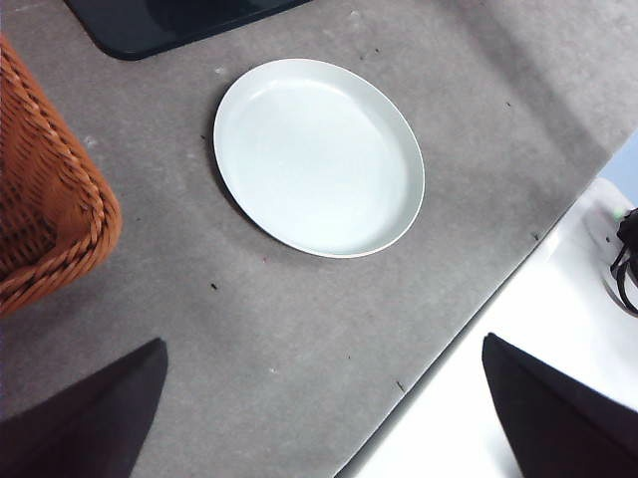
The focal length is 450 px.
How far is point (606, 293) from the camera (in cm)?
46.7
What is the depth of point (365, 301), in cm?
36.4
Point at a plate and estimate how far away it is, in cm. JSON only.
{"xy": [320, 159], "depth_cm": 39.2}
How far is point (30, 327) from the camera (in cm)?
27.5
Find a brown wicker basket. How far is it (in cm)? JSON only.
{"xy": [61, 219], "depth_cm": 27.6}
